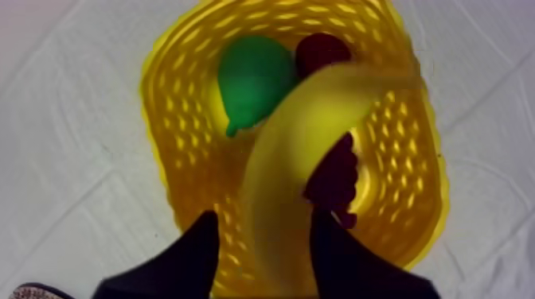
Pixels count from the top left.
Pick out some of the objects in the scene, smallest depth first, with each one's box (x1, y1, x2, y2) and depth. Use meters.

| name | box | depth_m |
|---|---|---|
| green toy pear | [218, 36, 298, 137] | 0.225 |
| yellow plastic basket | [141, 0, 449, 297] | 0.233 |
| dark red toy fruit | [295, 33, 352, 79] | 0.242 |

